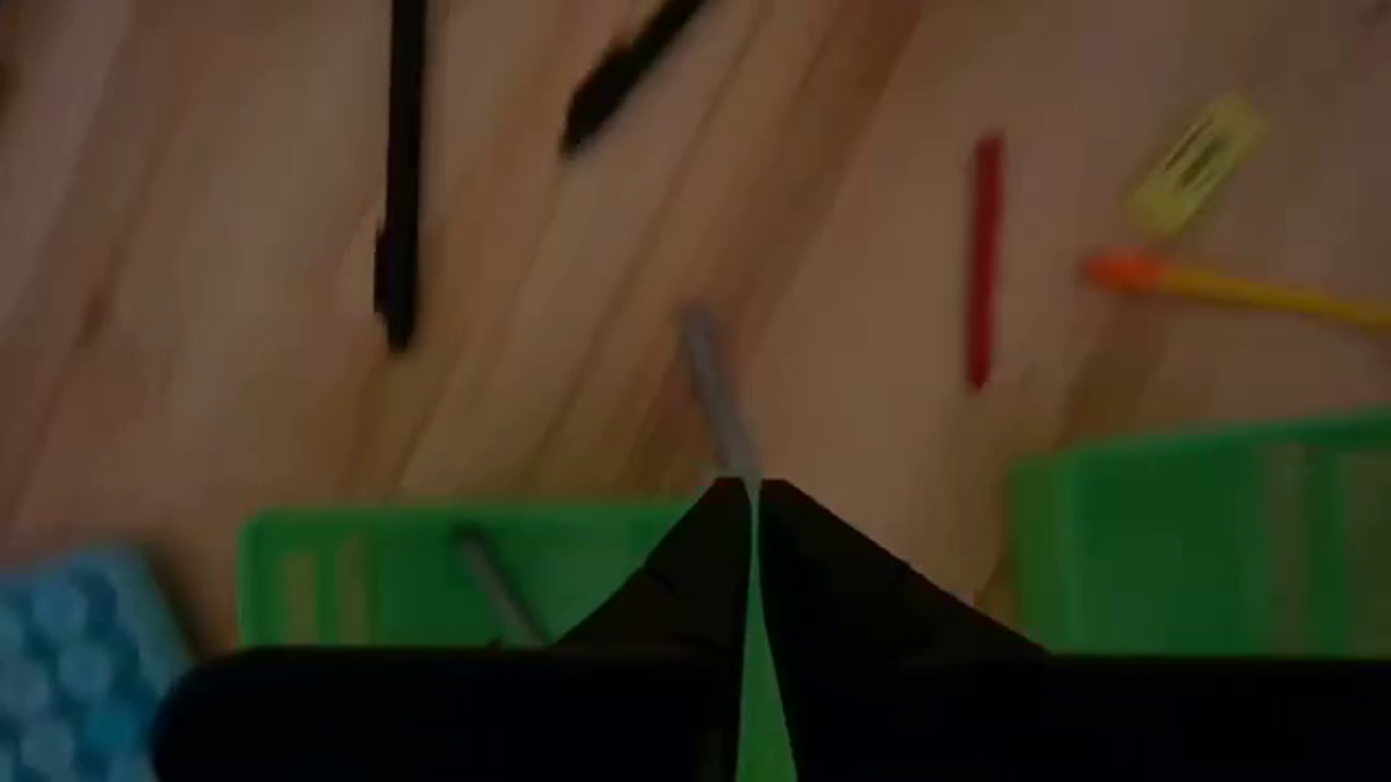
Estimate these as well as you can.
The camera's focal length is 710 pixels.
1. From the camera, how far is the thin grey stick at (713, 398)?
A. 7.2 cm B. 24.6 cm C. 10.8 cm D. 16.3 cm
B
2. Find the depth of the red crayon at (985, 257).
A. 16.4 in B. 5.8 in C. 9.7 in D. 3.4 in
C
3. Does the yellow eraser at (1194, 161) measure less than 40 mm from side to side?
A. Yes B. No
A
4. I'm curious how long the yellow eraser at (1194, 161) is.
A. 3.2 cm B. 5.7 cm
B
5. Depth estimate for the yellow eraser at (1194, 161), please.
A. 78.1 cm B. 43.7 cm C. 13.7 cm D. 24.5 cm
D
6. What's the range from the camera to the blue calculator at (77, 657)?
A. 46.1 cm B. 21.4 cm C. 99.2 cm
B
